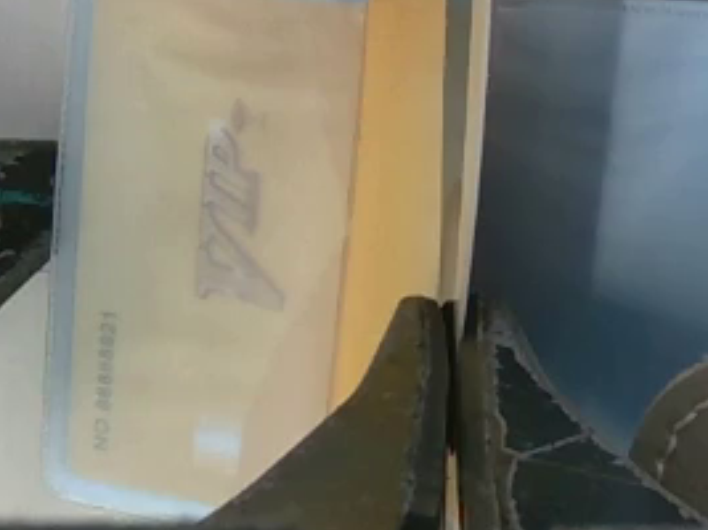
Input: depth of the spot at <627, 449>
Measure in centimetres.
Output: 15.7 cm
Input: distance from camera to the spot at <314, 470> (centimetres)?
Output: 9.0 cm
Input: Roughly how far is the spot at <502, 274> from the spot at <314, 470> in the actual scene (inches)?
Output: 3.1 in
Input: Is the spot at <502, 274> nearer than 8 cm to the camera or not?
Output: no
